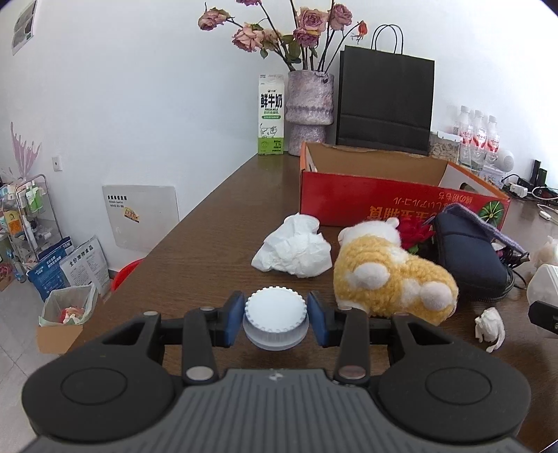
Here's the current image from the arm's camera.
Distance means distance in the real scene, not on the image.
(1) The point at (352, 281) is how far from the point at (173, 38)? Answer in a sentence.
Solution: In the real scene, the point at (173, 38) and the point at (352, 281) are separated by 96.9 cm, point to point.
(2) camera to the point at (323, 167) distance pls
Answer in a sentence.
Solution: The distance from the camera to the point at (323, 167) is 52.3 cm.
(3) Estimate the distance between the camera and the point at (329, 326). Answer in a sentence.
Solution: By my estimate, the point at (329, 326) is 10.1 cm from the camera.
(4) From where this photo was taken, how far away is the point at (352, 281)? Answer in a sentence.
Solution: Seen from the camera, the point at (352, 281) lies at a depth of 17.5 cm.
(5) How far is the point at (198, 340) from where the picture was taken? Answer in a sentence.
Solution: The point at (198, 340) lies at roughly 7.5 cm from the camera.
